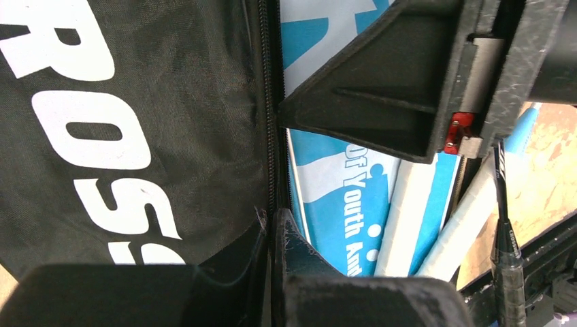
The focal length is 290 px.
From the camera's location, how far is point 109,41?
0.499 feet

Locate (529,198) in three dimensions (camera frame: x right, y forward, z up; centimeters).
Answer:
(26.1, 31.9, -3.5)

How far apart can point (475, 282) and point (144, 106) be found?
36.8 centimetres

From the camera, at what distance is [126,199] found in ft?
0.588

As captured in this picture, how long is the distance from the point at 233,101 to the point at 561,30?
145mm

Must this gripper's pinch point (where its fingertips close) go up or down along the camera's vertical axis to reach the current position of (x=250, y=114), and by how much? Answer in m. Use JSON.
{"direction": "up", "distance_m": 0.056}

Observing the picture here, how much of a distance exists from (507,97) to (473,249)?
262mm

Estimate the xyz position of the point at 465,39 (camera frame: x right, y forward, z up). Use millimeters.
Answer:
(61, 102, 45)

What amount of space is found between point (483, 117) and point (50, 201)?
0.226 metres

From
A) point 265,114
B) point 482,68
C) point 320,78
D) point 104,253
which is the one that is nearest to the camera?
point 482,68

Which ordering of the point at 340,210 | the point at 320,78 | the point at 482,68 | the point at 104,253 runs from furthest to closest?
the point at 340,210
the point at 104,253
the point at 320,78
the point at 482,68

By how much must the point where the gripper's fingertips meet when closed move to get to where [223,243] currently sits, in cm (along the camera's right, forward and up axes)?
(-3.9, 4.8, -2.7)

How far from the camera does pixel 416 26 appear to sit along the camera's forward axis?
0.373 ft

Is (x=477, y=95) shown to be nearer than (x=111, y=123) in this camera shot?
Yes

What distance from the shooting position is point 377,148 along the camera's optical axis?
0.447 ft

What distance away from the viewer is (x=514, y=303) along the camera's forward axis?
297 millimetres

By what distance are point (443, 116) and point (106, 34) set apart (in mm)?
169

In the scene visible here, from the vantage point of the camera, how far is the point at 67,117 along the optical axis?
15.9 cm

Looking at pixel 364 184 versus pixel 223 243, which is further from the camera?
pixel 364 184

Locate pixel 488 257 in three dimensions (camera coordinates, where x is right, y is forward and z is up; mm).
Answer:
(217, 322, -102)

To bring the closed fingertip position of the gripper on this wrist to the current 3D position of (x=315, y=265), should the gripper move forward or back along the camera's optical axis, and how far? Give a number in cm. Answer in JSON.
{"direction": "back", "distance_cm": 6.8}

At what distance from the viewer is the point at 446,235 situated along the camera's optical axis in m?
0.260

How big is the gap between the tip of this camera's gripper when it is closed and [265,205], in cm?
3.9

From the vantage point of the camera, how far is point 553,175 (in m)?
0.323

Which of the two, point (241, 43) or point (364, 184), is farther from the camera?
point (364, 184)

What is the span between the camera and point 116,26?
15.1 cm

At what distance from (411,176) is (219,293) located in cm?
20.4
